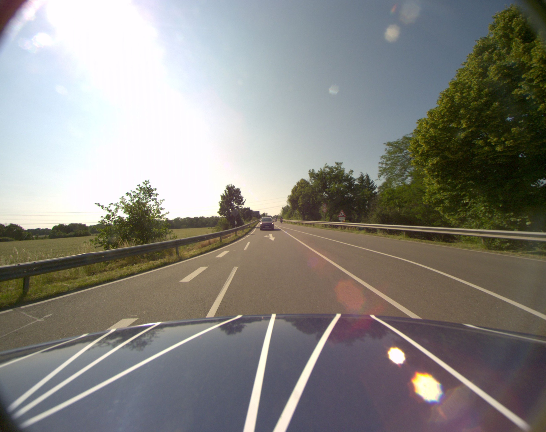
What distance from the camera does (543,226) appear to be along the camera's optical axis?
7.92 meters

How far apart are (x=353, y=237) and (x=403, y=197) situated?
1335 centimetres

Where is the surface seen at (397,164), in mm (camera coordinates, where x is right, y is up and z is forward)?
(21349, 9210, 33111)

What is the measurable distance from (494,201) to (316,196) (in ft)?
66.4

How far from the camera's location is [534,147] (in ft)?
23.1

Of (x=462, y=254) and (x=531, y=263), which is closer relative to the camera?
(x=531, y=263)

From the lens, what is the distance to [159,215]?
37.5ft

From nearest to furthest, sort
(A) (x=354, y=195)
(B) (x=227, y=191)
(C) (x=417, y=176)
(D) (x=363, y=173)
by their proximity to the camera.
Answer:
(C) (x=417, y=176)
(A) (x=354, y=195)
(B) (x=227, y=191)
(D) (x=363, y=173)

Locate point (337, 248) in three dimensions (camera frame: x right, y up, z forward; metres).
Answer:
(3.14, -1.50, 9.48)

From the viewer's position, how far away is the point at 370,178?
56.2 meters

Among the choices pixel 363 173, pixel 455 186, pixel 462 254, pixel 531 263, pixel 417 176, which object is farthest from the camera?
pixel 363 173

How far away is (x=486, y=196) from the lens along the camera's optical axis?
9.30 metres

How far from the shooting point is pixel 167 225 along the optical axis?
40.3ft

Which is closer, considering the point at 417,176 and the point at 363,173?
the point at 417,176

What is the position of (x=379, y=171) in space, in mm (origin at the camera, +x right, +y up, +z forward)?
(21669, 9501, 39256)

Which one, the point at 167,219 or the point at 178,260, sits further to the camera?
the point at 167,219

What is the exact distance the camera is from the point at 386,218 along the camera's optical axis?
2788 cm

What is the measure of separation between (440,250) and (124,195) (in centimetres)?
1533

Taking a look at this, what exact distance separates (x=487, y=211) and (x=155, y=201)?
17275mm

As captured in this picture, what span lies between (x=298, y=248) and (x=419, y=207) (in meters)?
18.4

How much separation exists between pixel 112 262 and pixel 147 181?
7232 mm

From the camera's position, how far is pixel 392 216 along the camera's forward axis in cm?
2729

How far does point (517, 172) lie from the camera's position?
889 centimetres
